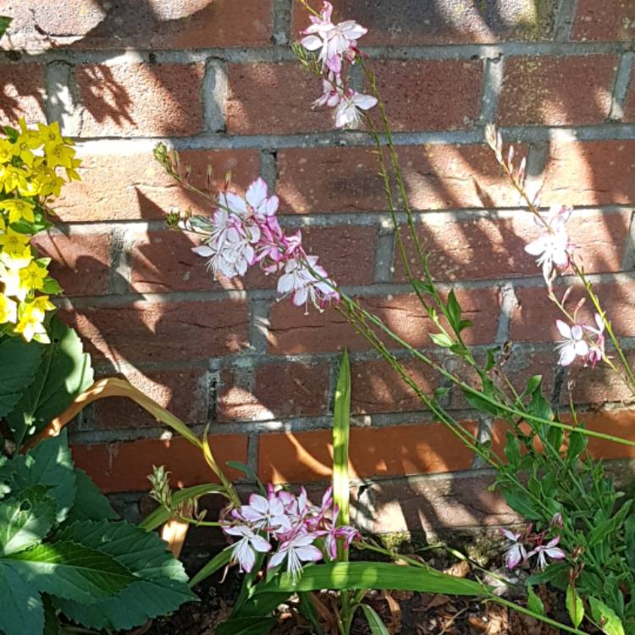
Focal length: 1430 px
1. The surface at <475, 516> and the pink and white flower located at <246, 546>: distance? Write numbers in words.
Forty-three centimetres
2. Report the depth difference of the surface at <475, 516> with respect to the pink and white flower located at <246, 546>. Write numbers in words.
Thirty-six centimetres
3. Quick one: depth of the serrated green leaf located at <71, 571>? Write numbers in words.
One hundred twelve centimetres
4. Estimate depth: the broad green leaf located at <372, 579>. Write numbers in words.
One hundred twenty-two centimetres
5. distance from camera to the red brick located at <366, 184>? Write numbers in words.
One hundred twenty-nine centimetres
6. What depth does the camera see the surface at <516, 46> at? Write numbers in words.
One hundred twenty-five centimetres
7. So how far away from us is the surface at <343, 4> in this picture? Write numbers in words.
One hundred twenty centimetres
8. How far is the surface at <270, 505> from me, looking through this camera? Write numbers in words.
One hundred fifteen centimetres
